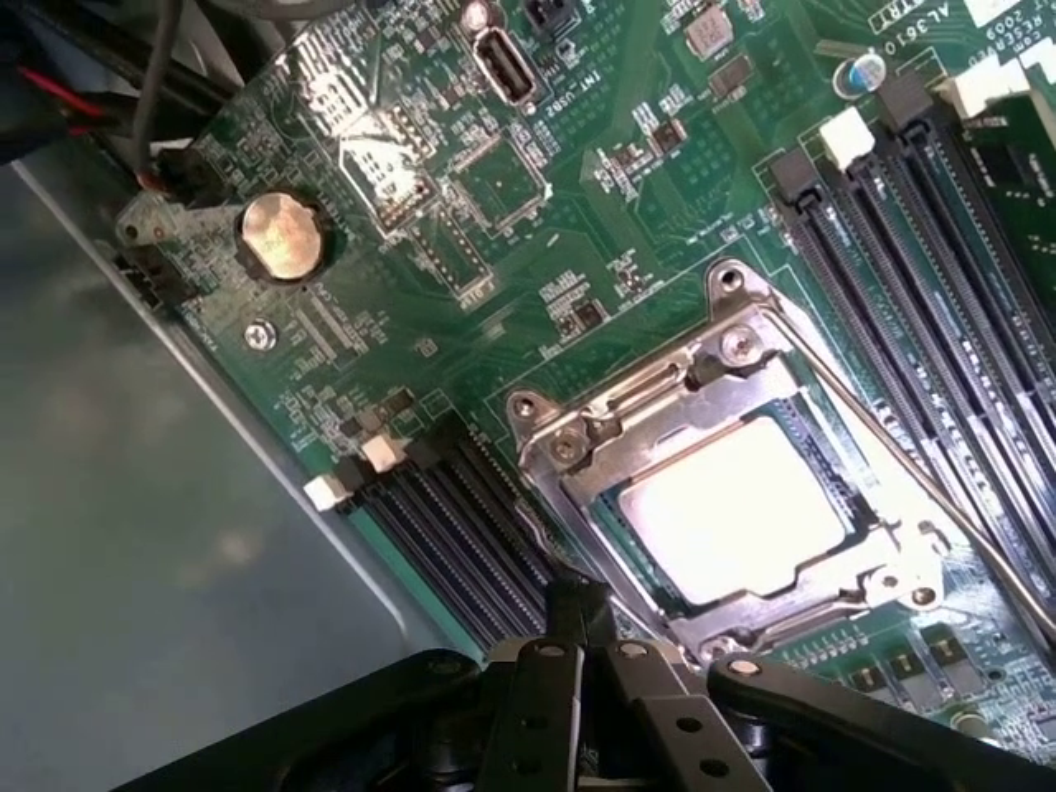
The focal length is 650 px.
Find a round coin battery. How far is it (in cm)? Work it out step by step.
Position in the image: (278, 231)
Edge pixels: (255, 196), (313, 271)
Span in pixels = √((313 − 255)² + (271 − 196)²) = 95 px
True span ≈ 2.1 cm
Depth = focal length × true span / span in pixels = 650 × 2.1 / 95 = 14.4 cm
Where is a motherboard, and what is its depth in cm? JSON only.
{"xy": [497, 231], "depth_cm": 14.8}
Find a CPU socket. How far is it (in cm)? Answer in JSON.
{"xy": [726, 372], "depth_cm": 14.5}
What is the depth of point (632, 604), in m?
0.18
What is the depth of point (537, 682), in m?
0.10
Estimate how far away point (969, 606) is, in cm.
16.1
